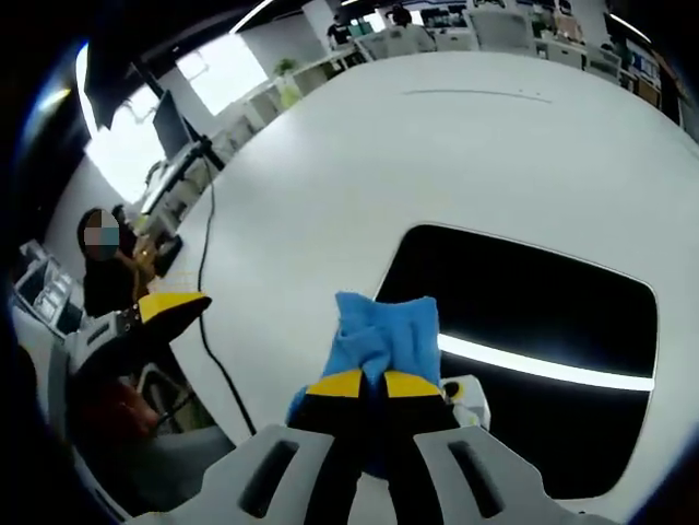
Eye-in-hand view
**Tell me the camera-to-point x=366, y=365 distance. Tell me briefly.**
The depth is 108 mm.

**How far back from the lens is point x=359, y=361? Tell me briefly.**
About 111 mm from the camera.

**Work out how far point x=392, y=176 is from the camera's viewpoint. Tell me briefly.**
229 mm.

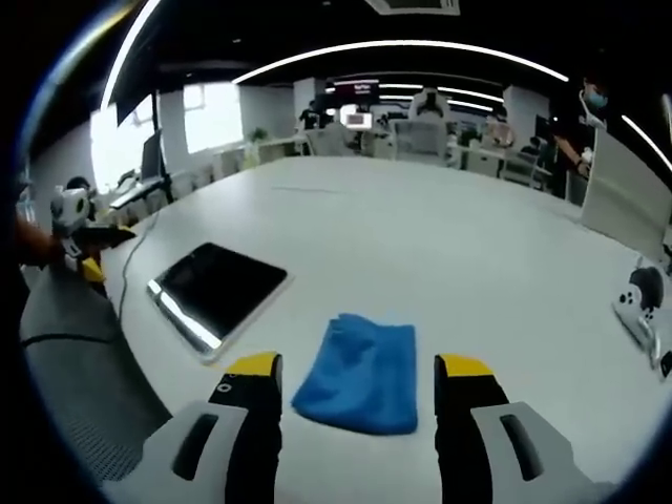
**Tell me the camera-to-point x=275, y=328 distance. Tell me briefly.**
The depth is 220 mm.

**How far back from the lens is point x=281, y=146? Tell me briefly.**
About 4096 mm from the camera.

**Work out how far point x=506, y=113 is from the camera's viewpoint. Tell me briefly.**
2657 mm.

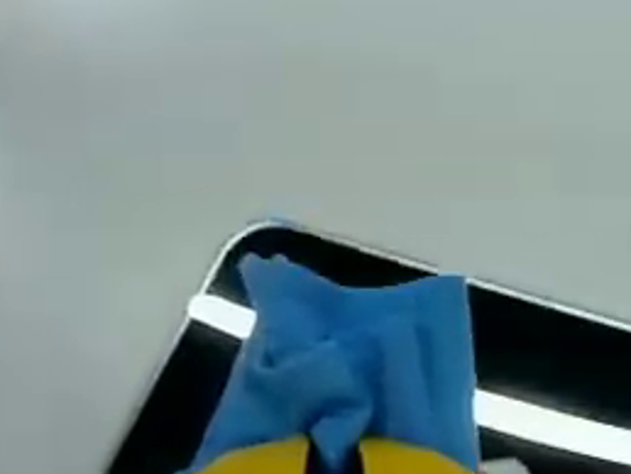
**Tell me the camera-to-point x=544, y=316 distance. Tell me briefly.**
The depth is 137 mm.

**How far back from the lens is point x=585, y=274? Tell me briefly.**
About 144 mm from the camera.

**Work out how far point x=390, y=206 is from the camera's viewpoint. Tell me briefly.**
174 mm.

